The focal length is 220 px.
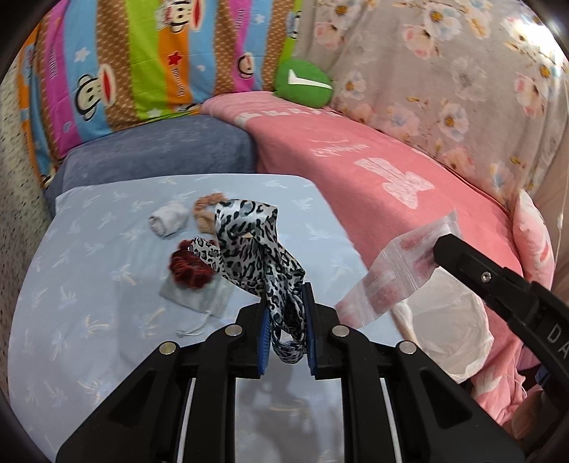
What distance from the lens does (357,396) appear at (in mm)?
45

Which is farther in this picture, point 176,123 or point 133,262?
point 176,123

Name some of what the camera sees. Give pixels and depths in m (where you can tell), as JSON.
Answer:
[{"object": "pink blanket", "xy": [373, 178], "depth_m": 0.517}, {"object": "white-lined trash bin", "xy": [452, 320], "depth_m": 0.371}, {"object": "rolled white sock", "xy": [166, 220], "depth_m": 0.299}, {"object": "dark red scrunchie", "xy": [188, 267], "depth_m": 0.261}, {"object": "light blue table", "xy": [89, 285]}, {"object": "grey drawstring pouch", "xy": [199, 299], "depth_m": 0.259}]

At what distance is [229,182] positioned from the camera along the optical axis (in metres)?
0.467

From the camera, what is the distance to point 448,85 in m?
0.606

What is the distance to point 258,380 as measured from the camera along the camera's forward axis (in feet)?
0.657

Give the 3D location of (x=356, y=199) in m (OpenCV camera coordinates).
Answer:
(0.164, -0.082, 0.515)

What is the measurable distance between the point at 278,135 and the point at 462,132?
0.823 m

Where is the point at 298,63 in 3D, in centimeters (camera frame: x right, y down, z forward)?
(5.0, -98.9, 100.1)

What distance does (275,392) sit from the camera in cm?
19.3

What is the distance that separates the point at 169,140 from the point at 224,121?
272 mm

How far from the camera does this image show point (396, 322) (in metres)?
0.284

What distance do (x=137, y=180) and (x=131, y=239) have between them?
20.6cm

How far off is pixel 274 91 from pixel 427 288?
1250 millimetres

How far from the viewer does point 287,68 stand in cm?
99.7

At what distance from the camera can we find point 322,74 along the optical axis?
1046mm

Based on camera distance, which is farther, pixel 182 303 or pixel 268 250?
pixel 182 303

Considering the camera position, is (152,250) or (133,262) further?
(152,250)
